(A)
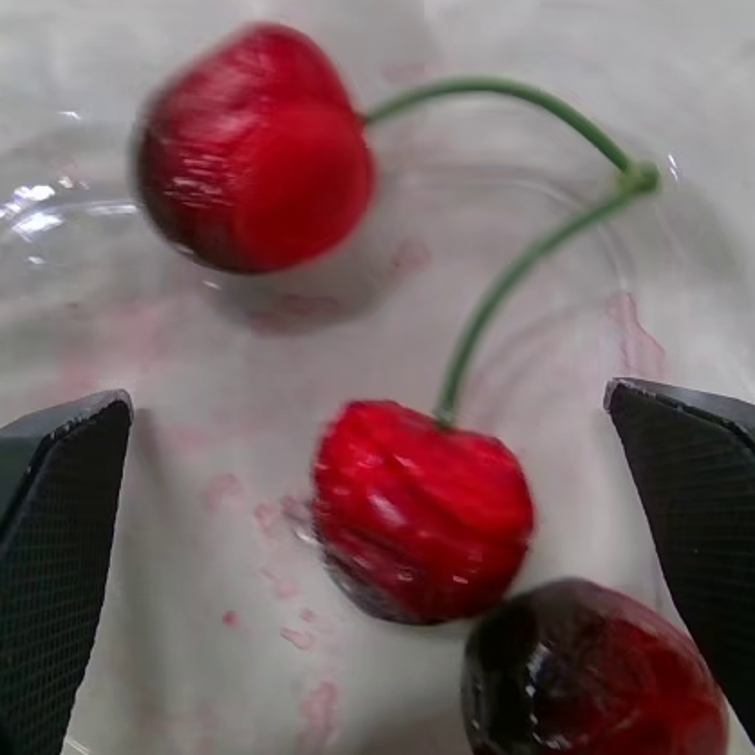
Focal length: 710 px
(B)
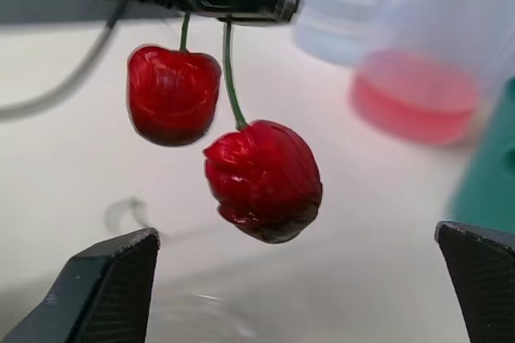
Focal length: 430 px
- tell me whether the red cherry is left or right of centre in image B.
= left
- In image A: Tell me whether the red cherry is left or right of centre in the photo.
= left
